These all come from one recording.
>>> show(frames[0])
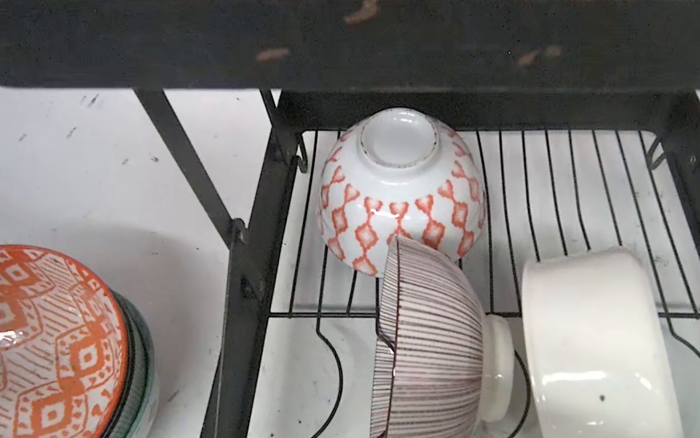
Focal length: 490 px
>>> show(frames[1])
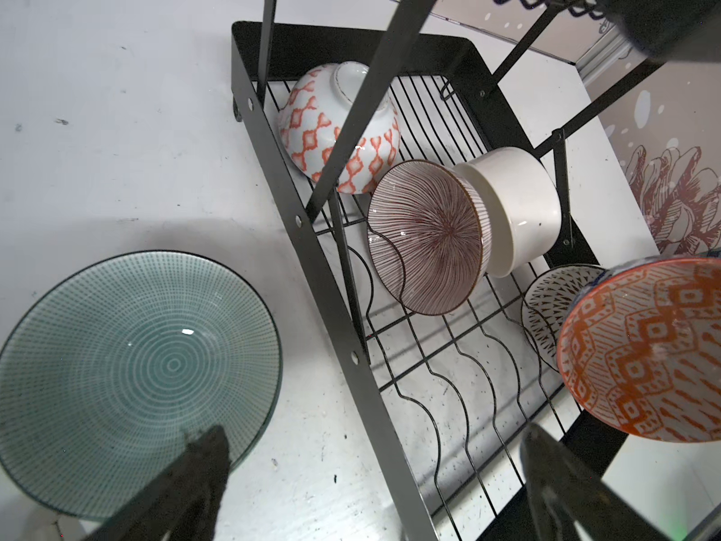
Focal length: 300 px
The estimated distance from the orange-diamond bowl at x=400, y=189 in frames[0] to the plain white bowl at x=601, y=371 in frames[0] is 5.7 in.
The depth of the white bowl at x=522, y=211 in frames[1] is 9.2 in.
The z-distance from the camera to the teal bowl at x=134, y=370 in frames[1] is 7.2 in.
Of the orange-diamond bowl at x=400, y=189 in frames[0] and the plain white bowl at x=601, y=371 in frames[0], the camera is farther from the orange-diamond bowl.
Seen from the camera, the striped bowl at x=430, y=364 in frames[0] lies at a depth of 7.4 in.
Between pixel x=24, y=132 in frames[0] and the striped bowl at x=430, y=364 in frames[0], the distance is 16.8 in.
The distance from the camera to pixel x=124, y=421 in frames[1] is 6.8 in.
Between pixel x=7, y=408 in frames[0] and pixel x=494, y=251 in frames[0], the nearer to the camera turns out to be pixel x=7, y=408 in frames[0].
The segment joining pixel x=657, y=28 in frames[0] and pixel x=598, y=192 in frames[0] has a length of 11.8 in.
